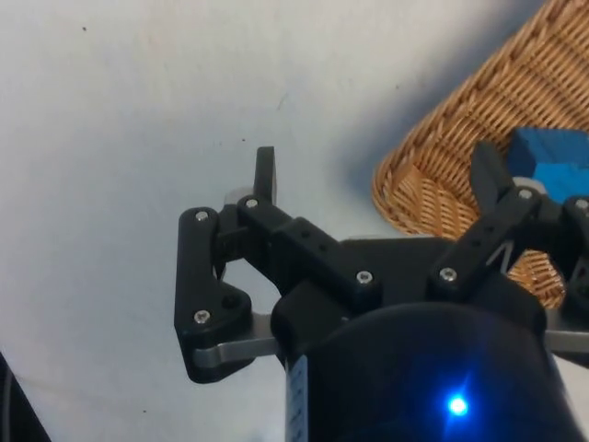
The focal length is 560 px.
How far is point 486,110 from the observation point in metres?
0.39

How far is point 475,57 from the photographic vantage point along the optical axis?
1.256ft

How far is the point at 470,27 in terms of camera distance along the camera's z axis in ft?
1.22

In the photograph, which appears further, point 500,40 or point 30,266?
point 30,266

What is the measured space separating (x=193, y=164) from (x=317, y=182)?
0.317 ft

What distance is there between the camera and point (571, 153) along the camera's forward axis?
1.200ft

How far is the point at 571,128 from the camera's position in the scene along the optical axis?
0.40m

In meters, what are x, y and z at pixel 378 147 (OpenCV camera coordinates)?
(0.062, -0.063, 0.423)

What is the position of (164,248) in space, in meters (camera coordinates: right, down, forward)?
(-0.113, 0.015, 0.479)

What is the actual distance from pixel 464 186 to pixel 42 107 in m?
0.32

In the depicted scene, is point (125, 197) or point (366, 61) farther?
point (125, 197)

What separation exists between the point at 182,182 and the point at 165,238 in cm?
5.8

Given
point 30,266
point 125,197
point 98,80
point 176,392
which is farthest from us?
point 176,392

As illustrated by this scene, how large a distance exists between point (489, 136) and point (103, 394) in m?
0.46

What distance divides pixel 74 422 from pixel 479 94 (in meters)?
0.54

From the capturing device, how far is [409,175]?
40.1 cm

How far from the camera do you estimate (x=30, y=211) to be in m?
0.46

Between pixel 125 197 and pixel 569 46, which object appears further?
pixel 125 197

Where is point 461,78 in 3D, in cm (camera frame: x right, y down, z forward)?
(11.5, -10.6, 39.2)

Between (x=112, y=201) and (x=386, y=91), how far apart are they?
9.04 inches

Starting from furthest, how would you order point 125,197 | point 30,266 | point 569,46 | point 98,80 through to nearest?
point 30,266, point 125,197, point 98,80, point 569,46

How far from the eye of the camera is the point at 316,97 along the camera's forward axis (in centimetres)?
39.9

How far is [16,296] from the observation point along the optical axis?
51.1cm
